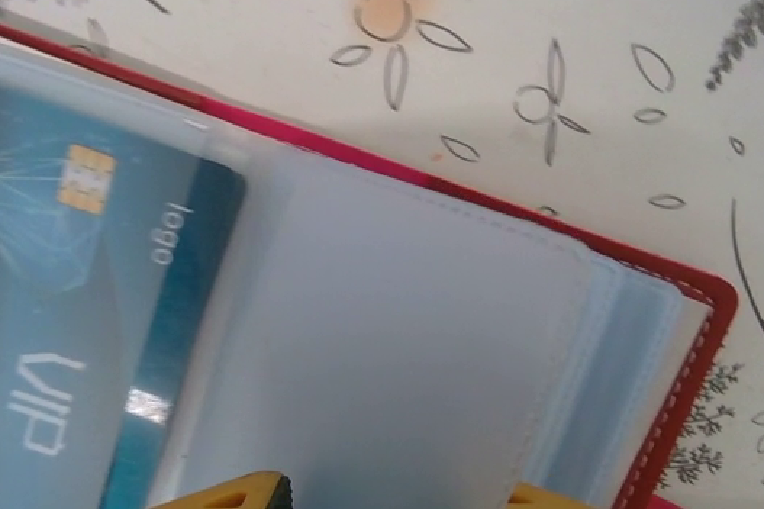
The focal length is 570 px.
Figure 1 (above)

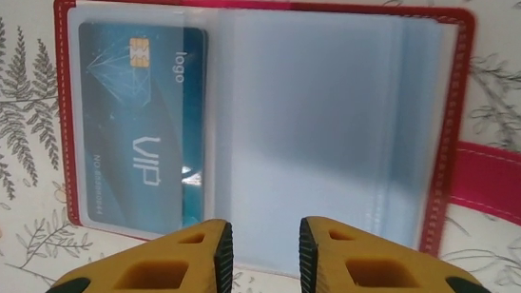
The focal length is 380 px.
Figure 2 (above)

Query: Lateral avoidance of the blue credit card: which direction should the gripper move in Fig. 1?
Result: right
